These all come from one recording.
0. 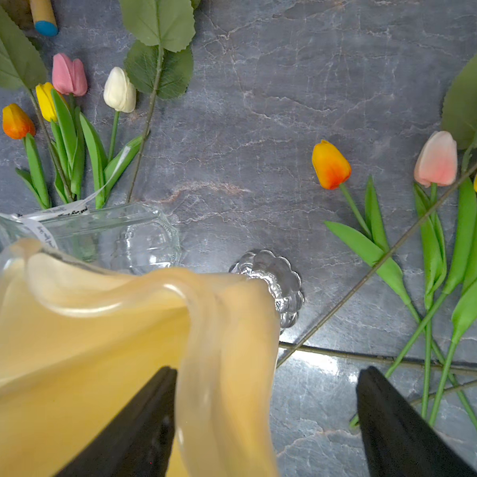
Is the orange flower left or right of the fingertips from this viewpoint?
right
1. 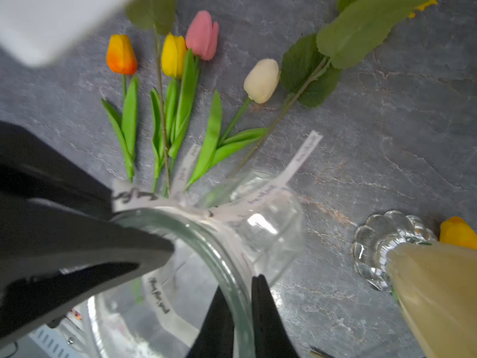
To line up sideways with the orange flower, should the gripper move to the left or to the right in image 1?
left
